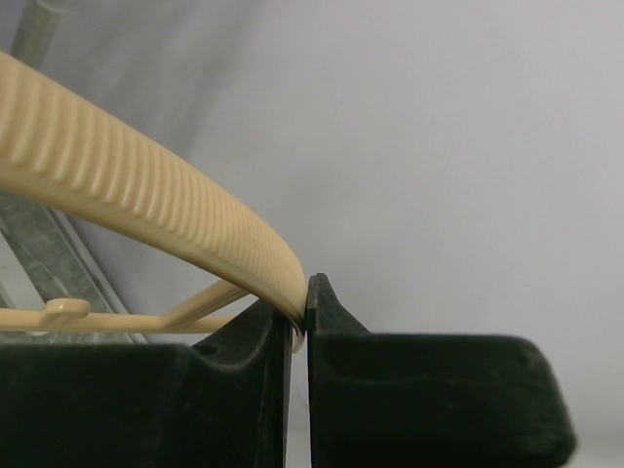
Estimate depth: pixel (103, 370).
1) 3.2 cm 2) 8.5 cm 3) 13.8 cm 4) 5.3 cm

1

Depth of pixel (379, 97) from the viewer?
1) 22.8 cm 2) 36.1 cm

2

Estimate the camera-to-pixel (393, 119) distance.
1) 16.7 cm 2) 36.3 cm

2

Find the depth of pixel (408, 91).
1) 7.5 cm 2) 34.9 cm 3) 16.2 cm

2

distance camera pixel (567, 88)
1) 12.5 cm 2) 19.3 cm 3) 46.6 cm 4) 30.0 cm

4

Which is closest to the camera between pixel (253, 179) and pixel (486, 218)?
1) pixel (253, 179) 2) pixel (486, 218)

2

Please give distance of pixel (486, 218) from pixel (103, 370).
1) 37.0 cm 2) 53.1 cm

1

